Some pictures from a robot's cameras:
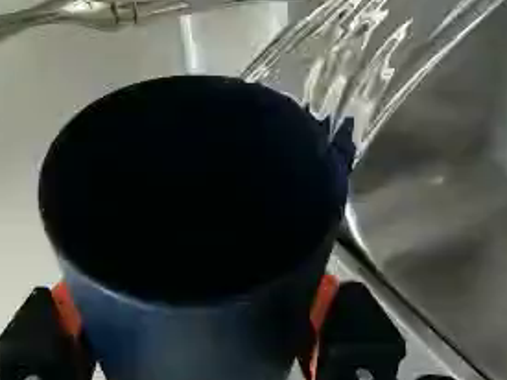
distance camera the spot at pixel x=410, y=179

about 46.4 centimetres

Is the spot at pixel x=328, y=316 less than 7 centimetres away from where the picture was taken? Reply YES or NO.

NO

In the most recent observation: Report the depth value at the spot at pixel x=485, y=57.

about 42.6 centimetres

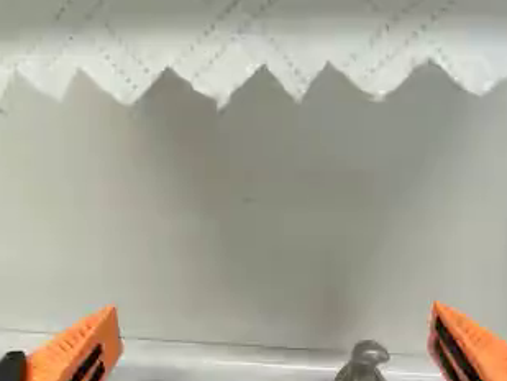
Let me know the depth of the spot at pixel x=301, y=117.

about 30.5 centimetres

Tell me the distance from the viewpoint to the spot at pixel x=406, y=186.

about 32.1 centimetres

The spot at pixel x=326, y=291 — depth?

about 39.3 centimetres

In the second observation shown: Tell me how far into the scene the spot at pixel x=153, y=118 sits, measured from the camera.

about 32.3 centimetres

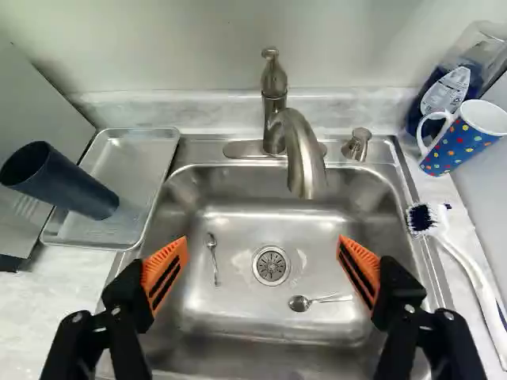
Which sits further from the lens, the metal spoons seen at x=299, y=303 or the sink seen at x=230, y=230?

the sink

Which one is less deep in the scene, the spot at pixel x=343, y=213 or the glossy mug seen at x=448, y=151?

the glossy mug seen at x=448, y=151

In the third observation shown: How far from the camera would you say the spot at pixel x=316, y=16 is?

about 32.6 centimetres

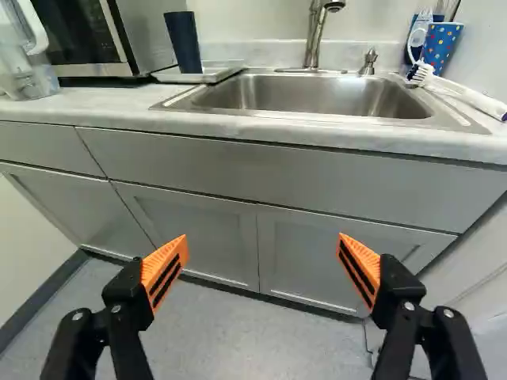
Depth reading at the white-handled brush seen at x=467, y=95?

about 39.6 centimetres

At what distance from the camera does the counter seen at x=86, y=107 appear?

about 44.2 centimetres

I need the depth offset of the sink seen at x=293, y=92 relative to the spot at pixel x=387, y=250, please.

about 22.1 centimetres

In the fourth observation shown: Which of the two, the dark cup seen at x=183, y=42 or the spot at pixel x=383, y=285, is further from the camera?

the dark cup seen at x=183, y=42

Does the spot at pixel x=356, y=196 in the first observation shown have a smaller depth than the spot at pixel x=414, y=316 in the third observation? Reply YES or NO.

NO

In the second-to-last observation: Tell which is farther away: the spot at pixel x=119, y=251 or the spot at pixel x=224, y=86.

the spot at pixel x=224, y=86

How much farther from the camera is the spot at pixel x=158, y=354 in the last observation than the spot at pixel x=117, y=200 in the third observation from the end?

38.9 centimetres

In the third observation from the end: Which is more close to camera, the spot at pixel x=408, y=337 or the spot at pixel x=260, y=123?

the spot at pixel x=260, y=123

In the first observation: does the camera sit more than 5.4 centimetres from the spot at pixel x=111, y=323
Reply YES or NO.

YES

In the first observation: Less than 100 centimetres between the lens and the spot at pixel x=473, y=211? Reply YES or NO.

YES

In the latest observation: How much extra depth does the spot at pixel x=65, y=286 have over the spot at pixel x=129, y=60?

about 43.4 centimetres

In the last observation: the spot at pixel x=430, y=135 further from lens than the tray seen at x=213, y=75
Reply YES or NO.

NO

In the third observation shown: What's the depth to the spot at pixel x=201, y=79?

about 43.8 centimetres

